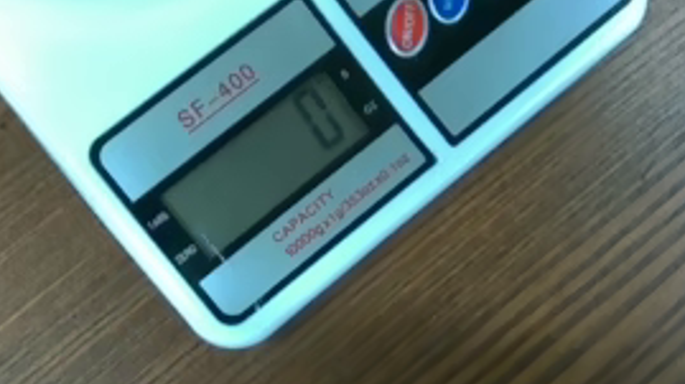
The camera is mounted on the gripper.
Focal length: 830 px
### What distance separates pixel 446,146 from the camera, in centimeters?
Approx. 21.5 cm

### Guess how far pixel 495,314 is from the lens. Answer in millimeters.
Approx. 224 mm

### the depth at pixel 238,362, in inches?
Approx. 8.3 in

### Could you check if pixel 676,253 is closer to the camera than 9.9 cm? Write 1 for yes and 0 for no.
0

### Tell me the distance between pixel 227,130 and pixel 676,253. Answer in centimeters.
Approx. 12.9 cm

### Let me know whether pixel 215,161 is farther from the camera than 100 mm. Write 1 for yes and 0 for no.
1

